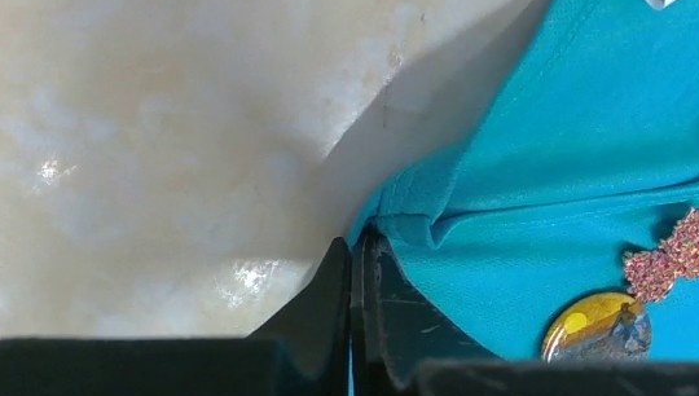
the surface at (100, 387) to the surface at (509, 395) dist = 2.4 centimeters
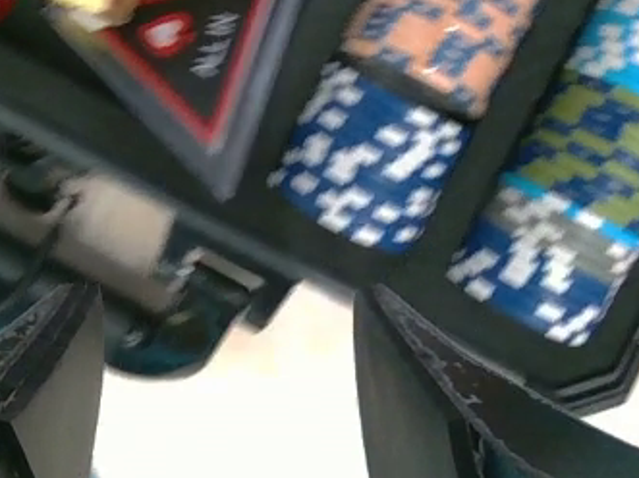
the surface at (410, 274) to the surface at (365, 203) dist = 2.8 centimeters
